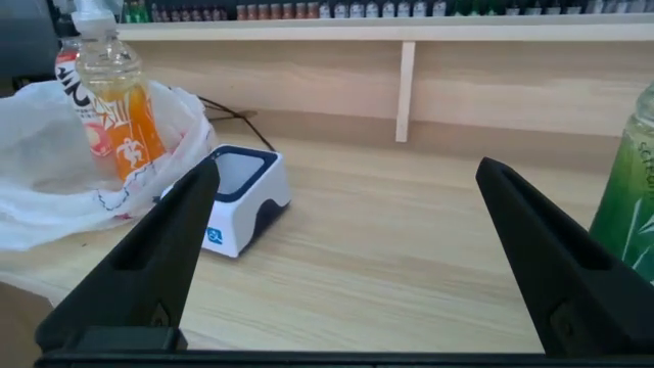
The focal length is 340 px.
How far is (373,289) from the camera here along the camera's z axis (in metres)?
0.303

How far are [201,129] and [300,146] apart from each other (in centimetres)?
15.8

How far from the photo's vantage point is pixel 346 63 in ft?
2.046

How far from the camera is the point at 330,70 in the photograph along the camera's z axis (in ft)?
2.103

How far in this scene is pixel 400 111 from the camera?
21.03 inches

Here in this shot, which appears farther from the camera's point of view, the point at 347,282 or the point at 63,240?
the point at 63,240

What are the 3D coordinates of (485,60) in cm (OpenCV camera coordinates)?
(25.2, -19.2, 52.5)

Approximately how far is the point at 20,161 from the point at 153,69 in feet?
1.309

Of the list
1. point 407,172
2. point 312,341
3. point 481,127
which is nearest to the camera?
point 312,341

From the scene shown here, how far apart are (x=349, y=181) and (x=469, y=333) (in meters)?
0.246

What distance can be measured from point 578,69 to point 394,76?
274 millimetres

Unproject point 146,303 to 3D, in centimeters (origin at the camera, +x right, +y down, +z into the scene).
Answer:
(-3.8, 2.5, 7.0)

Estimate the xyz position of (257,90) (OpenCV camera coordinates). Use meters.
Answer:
(-0.146, -0.198, 0.720)

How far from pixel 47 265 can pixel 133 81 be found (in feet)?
0.724

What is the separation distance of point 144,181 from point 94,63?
5.48 inches

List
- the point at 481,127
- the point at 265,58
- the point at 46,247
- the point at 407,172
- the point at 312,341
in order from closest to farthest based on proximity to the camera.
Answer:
1. the point at 312,341
2. the point at 46,247
3. the point at 407,172
4. the point at 481,127
5. the point at 265,58

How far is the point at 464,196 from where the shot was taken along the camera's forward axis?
416 millimetres

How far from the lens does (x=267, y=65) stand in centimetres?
68.4

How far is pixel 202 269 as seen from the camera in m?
0.335

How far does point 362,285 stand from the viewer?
0.307 metres

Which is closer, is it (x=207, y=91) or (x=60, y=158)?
(x=60, y=158)

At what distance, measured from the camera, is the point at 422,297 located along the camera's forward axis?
0.956 ft

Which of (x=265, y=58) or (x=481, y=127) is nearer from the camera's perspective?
(x=481, y=127)
